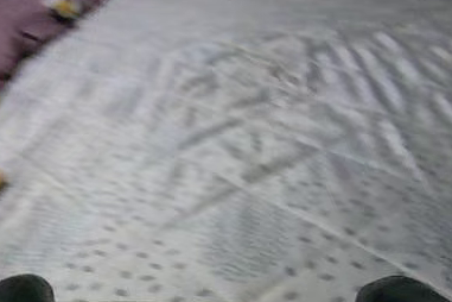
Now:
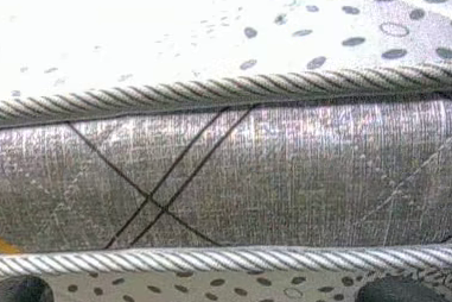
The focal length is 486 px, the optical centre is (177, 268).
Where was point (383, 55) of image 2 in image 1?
out of view
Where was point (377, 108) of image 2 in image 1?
out of view
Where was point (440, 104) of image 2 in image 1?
out of view
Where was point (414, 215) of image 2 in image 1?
out of view
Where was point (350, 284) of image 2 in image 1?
out of view
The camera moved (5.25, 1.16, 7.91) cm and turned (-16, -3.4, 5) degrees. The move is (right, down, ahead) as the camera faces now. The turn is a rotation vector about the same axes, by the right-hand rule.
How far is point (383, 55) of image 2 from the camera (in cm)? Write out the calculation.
In image 1: out of view, so can't triangulate
Estimated depth ≈ 15.9 cm
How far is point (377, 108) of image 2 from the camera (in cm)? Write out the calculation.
In image 1: out of view, so can't triangulate
Estimated depth ≈ 16.0 cm
